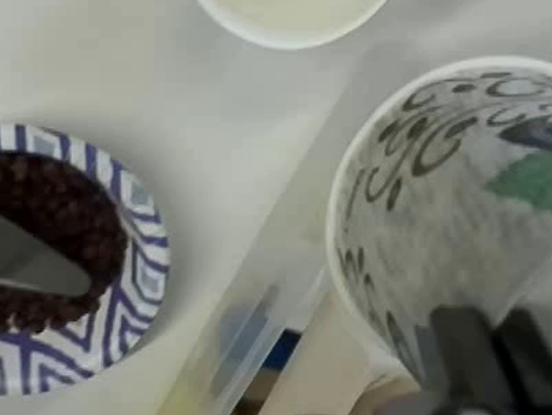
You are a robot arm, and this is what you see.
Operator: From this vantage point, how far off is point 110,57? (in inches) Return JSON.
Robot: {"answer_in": 19.3}
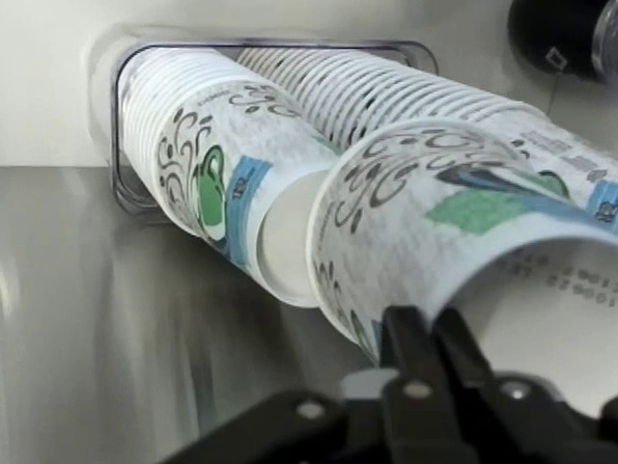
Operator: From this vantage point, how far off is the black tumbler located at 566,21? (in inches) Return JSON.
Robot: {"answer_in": 23.1}
